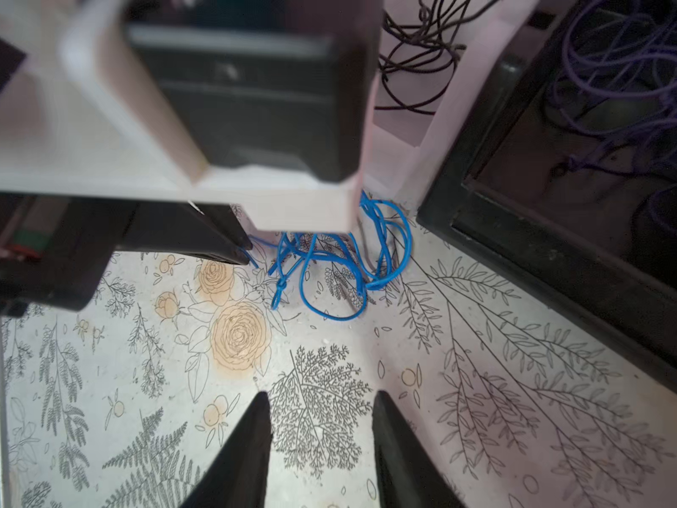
[request] Estimate the camera's range to the spot at pixel (7, 310). I need it in centimeters. Answer in a sentence.
[reply] I'd estimate 6.2 cm.
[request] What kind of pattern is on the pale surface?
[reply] It has a botanical pattern of leafy sprigs, ferns and flowers.
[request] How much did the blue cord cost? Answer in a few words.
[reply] Can't tell from the photo.
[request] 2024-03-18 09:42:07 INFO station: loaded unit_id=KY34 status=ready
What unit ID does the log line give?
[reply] The unit ID in the log line is KY34.
[request] How far does the black bin @ (535, 263) lie from the point of view of this shot, in centimeters? Tell me briefly.
[reply] Roughly 12.0 cm.
[request] The spot at pixel (101, 317) and the spot at pixel (354, 278): which of them is farther from the lens? Tell me briefly.
[reply] The spot at pixel (101, 317), by depth.
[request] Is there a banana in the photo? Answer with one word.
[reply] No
